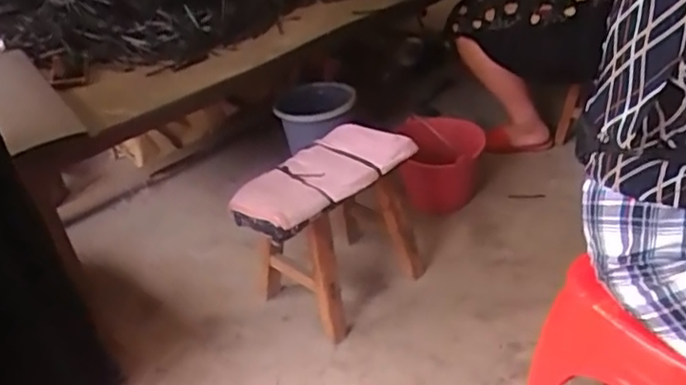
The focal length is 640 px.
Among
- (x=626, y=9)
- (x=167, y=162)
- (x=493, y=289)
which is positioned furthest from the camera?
(x=167, y=162)

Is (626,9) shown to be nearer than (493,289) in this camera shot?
Yes

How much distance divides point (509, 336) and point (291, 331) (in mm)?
500

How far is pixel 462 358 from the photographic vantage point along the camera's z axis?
1387 millimetres

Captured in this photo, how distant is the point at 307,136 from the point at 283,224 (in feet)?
2.084

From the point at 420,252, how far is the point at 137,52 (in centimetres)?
88.7

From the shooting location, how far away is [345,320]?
1483 mm

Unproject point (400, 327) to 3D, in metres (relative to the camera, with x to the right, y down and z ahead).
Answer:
(0.133, 0.312, 1.473)

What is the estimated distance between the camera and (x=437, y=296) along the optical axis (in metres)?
1.533

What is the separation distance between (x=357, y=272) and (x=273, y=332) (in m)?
0.289

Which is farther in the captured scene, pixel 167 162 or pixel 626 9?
pixel 167 162

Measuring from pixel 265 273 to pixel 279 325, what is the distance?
0.621 ft

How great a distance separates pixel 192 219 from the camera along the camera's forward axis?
2.089m

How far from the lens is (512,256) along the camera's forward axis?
60.28 inches

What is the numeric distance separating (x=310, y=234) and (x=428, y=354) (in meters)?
0.376

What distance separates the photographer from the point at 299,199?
1340 millimetres

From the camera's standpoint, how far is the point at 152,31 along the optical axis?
5.476 feet

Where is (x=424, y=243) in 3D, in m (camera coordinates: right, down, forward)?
(0.203, 0.127, 1.595)

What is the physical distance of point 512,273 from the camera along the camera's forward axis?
4.914 feet

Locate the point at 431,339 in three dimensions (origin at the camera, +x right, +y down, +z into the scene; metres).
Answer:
(0.201, 0.332, 1.446)

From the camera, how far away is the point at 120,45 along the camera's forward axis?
1696 mm

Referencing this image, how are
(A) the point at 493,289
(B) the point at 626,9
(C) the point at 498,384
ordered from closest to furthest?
(B) the point at 626,9 → (C) the point at 498,384 → (A) the point at 493,289

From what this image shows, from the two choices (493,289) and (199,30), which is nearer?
(493,289)
